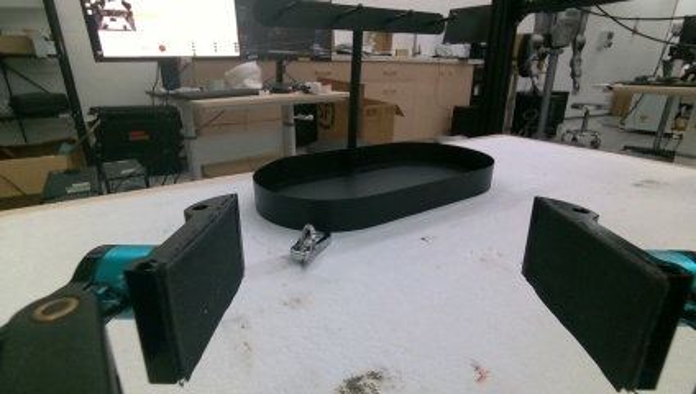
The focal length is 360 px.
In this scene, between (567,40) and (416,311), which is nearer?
(416,311)

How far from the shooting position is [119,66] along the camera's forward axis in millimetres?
2516

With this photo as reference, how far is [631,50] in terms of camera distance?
12.243 feet

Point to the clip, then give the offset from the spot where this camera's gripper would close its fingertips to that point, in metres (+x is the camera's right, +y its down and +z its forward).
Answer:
[309,243], offset (-0.039, 0.028, 0.159)

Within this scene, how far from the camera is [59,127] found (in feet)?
7.822

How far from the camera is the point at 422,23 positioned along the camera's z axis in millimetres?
428

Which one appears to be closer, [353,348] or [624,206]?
[353,348]

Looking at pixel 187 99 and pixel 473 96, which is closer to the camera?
pixel 187 99

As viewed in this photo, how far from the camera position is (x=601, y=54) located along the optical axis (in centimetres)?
390.9

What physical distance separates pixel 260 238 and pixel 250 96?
1.410 m

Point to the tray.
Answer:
(378, 192)

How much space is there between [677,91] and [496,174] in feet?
5.544

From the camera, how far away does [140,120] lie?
7.886 feet

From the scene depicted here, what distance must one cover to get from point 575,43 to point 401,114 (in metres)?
1.849

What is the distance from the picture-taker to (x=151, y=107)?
2.448m

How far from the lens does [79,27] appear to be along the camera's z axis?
91.86 inches

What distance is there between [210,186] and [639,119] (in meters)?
5.267

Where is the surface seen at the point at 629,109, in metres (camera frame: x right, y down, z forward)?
(3.359, -1.052, 4.219)

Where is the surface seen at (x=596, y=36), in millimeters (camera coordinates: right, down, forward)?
(2748, -1774, 3907)
